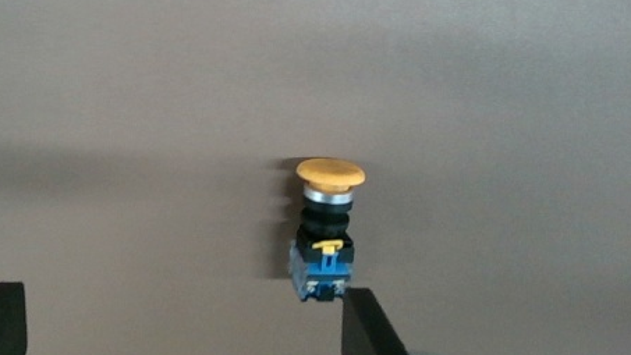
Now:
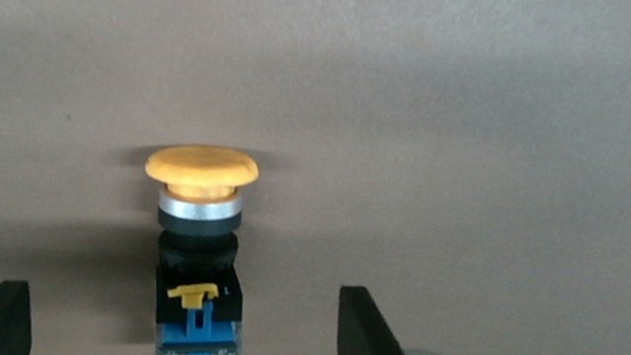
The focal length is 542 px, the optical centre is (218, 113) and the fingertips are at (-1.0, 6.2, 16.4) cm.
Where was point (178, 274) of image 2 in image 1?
[315, 235]
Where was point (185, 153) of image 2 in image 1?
[322, 164]
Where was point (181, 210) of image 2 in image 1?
[318, 197]
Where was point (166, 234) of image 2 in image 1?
[306, 210]
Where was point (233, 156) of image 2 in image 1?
[351, 167]
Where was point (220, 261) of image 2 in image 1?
[341, 227]
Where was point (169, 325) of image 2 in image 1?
[311, 263]
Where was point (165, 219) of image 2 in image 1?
[307, 201]
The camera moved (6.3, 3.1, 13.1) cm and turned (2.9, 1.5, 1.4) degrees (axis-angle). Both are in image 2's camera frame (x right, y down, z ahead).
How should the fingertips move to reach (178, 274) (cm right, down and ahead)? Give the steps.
Same point in image 1: (315, 235)
Lens distortion: small
Corrected for the turn = (315, 235) rotated by (-2.9, -1.5, -1.4) degrees = (305, 261)
Disparity in x = 305 - 178 = 127 px
Pixels from centre = 305 - 218 = 87 px
Depth = (focal length · move right - pixels from centre · move ahead) / disparity = (542 · 6.3 - 87 · 13.1) / 127 = (3414.6 - 1139.7) / 127 = 2274.9 / 127 = 17.9 cm
Right of the camera = (x - centre x) · depth / focal length = (178 - 218) · 17.9 / 542 = -1.3 cm
Down from the camera = (y - centre y) · depth / focal length = (274 - 113) · 17.9 / 542 = 5.3 cm
Offset = (right, down, depth) - fingertips = (-1.3, 5.3, 17.9) - (-1.0, 6.2, 16.4) = (-0.3, -0.9, 1.5) cm
Would closing now pinch that exact spot? no
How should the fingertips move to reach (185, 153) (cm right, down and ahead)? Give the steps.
Same point in image 1: (322, 164)
Lens distortion: small
Corrected for the turn = (322, 164) rotated by (-2.9, -1.5, -1.4) degrees = (309, 189)
Disparity in x = 309 - 185 = 124 px
Pixels from centre = 309 - 218 = 91 px
Depth = (focal length · move right - pixels from centre · move ahead) / disparity = (542 · 6.3 - 91 · 13.1) / 124 = (3414.6 - 1192.1) / 124 = 2222.5 / 124 = 17.9 cm
Right of the camera = (x - centre x) · depth / focal length = (185 - 218) · 17.9 / 542 = -1.1 cm
Down from the camera = (y - centre y) · depth / focal length = (153 - 113) · 17.9 / 542 = 1.3 cm
Offset = (right, down, depth) - fingertips = (-1.1, 1.3, 17.9) - (-1.0, 6.2, 16.4) = (-0.1, -4.9, 1.5) cm
Would closing now pinch that exact spot? no
